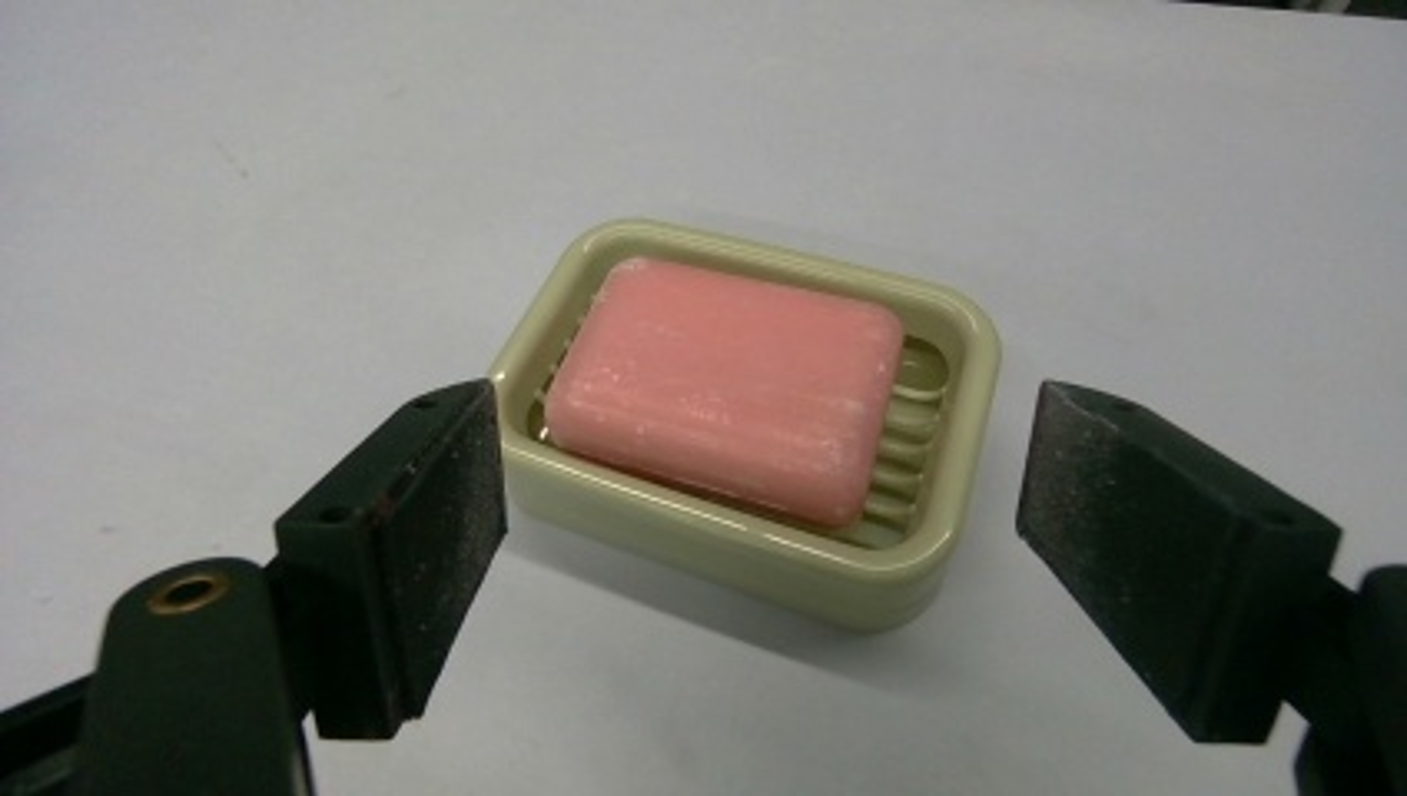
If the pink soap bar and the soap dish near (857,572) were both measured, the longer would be the soap dish.
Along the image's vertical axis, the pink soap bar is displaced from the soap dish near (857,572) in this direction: up.
